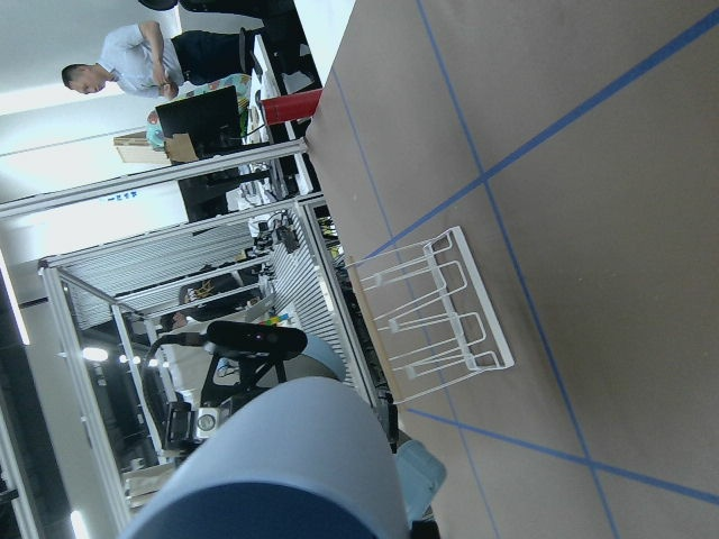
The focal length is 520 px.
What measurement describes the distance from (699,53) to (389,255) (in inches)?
30.90

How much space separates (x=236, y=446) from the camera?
0.129 m

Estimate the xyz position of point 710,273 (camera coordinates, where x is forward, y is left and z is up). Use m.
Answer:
(0.427, -0.290, -0.005)

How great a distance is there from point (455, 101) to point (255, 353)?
0.460 meters

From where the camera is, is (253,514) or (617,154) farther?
(617,154)

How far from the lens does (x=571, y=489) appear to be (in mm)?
721

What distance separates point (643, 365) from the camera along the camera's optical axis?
529 mm

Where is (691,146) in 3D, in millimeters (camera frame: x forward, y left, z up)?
(410, -264, 96)

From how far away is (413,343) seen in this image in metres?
1.136

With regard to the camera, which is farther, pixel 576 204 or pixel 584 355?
pixel 584 355

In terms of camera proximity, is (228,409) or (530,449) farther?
(530,449)

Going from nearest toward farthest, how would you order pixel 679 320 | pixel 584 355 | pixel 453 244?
pixel 679 320, pixel 584 355, pixel 453 244

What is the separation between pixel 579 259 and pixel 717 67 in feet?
0.789

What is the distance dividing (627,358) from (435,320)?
0.466 meters

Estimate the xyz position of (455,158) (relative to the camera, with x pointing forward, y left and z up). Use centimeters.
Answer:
(75.2, -13.9, 15.8)

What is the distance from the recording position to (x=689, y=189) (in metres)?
0.423

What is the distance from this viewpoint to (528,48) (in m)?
0.547

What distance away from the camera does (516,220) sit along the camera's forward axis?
65.9 centimetres

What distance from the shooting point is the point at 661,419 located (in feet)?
1.731

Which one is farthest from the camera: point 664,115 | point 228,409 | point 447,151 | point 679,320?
point 447,151

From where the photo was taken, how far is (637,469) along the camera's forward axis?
0.582m

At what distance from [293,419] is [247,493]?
3.8 centimetres

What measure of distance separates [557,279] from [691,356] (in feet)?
0.572
